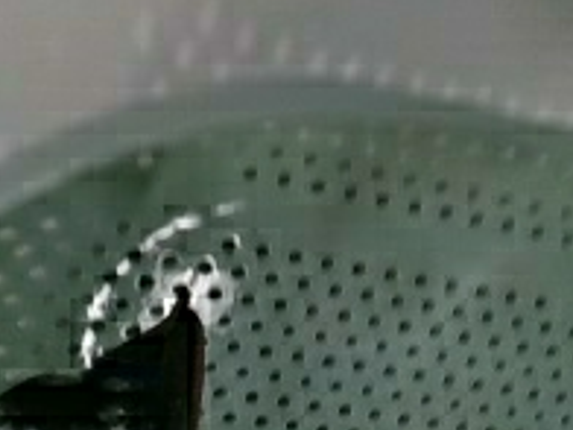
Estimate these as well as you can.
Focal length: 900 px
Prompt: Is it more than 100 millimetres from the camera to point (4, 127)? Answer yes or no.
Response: yes

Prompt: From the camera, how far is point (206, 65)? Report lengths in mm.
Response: 234 millimetres

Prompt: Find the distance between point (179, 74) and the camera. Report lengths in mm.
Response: 233 millimetres

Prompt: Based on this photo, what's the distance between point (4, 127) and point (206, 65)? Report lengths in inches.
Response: 2.1 inches

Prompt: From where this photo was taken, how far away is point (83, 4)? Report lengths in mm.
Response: 218 millimetres

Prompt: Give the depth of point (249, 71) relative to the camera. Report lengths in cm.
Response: 23.7 centimetres

